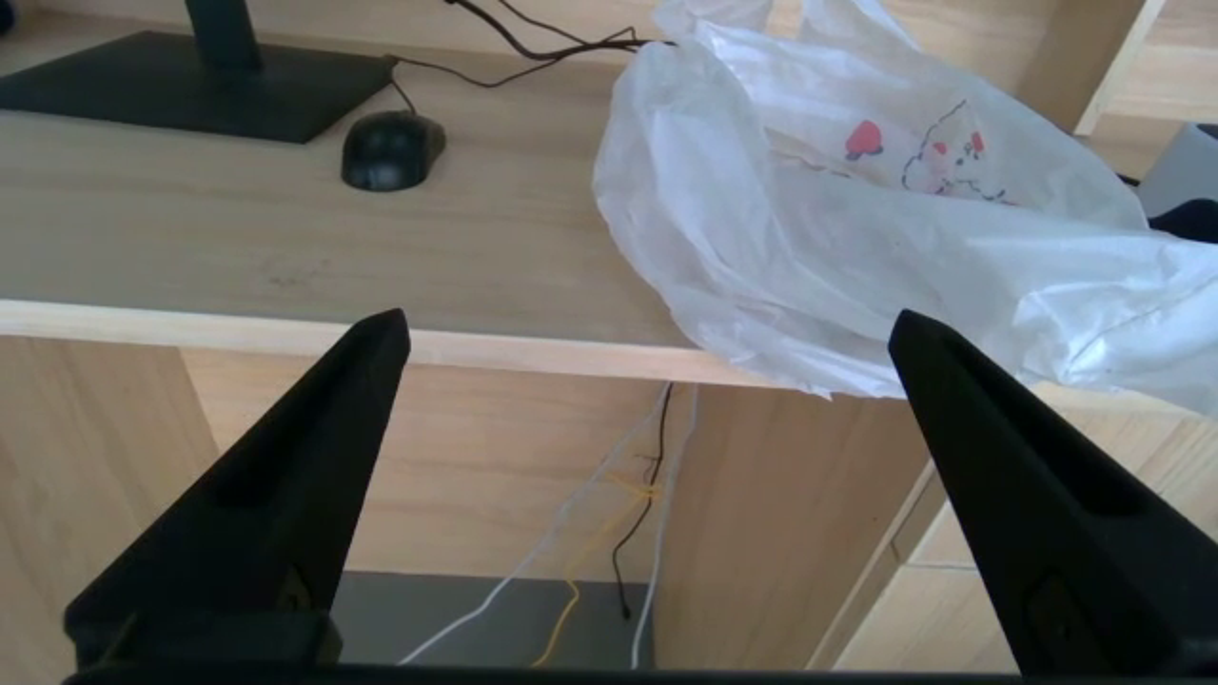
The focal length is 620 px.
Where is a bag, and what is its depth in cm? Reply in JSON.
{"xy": [834, 189], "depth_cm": 20.6}
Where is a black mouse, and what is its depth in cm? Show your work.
Location: (394, 139)
Edge pixels: (343, 151), (442, 151)
Size in pixels = 442 − 343 = 99 px
Actual size ≈ 5.9 cm
Distance = focal length × actual size ÷ size in pixels = 620 × 5.9 ÷ 99 = 36.9 cm
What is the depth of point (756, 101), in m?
0.441
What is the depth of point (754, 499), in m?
0.603
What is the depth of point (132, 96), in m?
0.425
